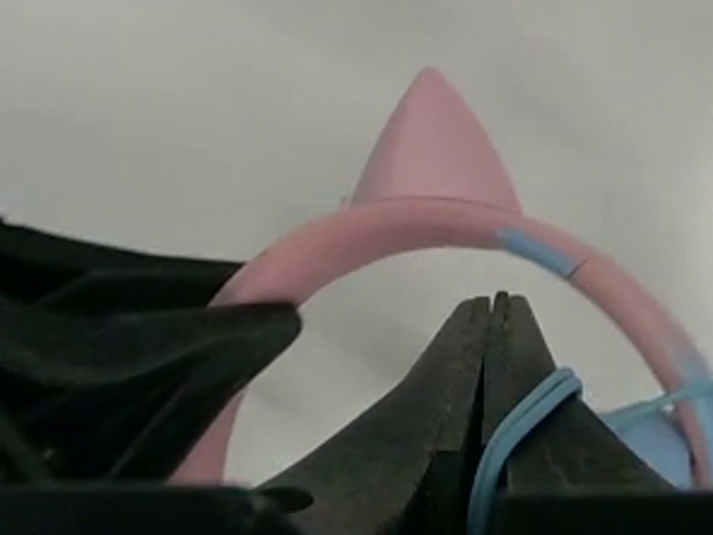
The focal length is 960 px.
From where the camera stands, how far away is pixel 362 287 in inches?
16.06

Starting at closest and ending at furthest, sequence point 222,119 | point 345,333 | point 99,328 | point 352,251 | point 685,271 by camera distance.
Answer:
point 99,328 → point 352,251 → point 685,271 → point 345,333 → point 222,119

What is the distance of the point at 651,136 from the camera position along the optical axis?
38.3cm

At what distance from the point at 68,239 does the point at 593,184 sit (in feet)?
0.717

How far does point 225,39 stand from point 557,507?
0.432 m

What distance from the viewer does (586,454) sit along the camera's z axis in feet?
0.278

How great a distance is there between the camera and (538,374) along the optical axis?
0.108 meters

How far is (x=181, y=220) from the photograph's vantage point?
436 millimetres

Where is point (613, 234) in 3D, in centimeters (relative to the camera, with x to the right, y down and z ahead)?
(10.5, -1.3, 38.1)

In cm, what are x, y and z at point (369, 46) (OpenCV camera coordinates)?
(0.6, -9.8, 42.5)

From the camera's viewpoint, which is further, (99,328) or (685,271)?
(685,271)

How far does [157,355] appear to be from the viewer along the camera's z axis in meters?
0.235

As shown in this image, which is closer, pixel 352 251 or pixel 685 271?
pixel 352 251

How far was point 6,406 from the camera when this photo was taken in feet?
0.642

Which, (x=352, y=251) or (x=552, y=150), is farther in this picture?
(x=552, y=150)

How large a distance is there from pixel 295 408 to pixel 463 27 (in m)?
0.178

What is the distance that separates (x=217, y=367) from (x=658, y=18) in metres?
0.248

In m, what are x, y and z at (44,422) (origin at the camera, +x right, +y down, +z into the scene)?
(-0.064, 0.032, 0.214)

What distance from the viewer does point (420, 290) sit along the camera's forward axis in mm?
401

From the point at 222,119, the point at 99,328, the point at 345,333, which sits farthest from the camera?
the point at 222,119

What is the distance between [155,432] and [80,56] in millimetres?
263

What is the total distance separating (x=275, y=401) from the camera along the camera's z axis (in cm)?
41.1

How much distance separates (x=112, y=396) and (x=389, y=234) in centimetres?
7.6
